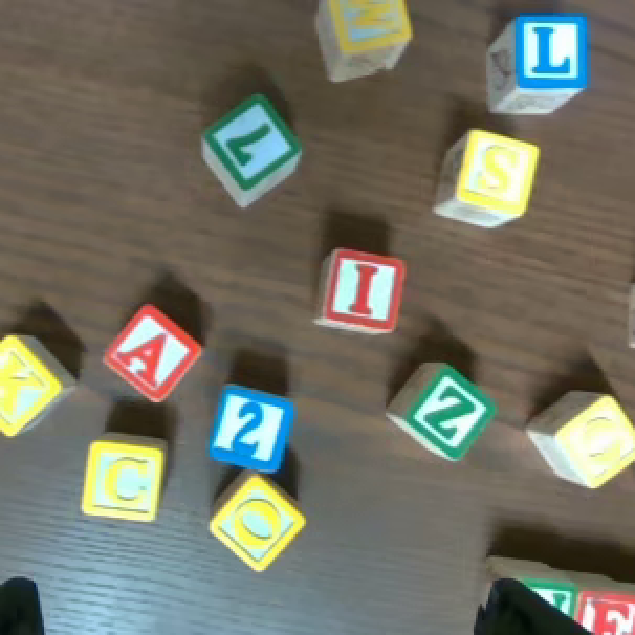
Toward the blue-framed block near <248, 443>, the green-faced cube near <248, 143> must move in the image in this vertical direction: down.
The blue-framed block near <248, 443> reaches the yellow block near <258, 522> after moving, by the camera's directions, 0 centimetres right, 3 centimetres down and 0 centimetres forward.
